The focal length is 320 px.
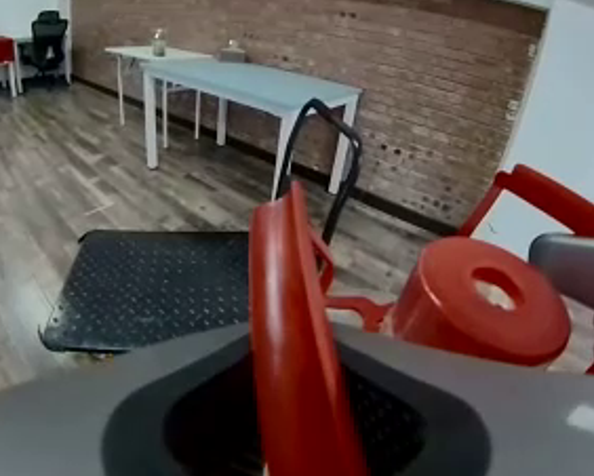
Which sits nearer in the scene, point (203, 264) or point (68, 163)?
point (203, 264)

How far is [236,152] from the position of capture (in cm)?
246.3

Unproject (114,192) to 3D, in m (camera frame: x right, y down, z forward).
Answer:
(-1.105, -0.240, 1.737)

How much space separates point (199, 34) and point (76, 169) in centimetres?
147.1

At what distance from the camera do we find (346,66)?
1.731 meters

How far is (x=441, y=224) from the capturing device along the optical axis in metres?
1.888

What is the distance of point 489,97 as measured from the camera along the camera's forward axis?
55.61 inches

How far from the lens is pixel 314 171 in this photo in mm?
2213

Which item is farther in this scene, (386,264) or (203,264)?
(386,264)

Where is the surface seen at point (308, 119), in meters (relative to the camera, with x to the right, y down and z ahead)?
(0.084, -0.807, 2.042)

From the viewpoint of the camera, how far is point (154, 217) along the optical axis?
163.2 centimetres

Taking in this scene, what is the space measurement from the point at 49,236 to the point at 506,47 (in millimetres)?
2502

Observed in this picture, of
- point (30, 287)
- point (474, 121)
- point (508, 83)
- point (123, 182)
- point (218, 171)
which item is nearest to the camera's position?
point (30, 287)

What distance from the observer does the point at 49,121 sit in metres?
2.403

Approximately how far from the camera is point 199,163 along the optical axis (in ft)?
7.281

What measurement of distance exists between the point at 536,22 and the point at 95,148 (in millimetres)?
2998

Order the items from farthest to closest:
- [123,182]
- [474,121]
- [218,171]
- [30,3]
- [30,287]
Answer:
[30,3] → [218,171] → [123,182] → [474,121] → [30,287]

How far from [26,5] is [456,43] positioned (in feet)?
16.755

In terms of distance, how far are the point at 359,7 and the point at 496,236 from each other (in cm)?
149.0

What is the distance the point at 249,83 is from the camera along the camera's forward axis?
4.800ft

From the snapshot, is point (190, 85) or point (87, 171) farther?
point (87, 171)

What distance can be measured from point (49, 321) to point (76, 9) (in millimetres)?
4602

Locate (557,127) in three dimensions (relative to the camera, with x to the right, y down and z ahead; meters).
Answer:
(1.196, -0.440, 1.155)
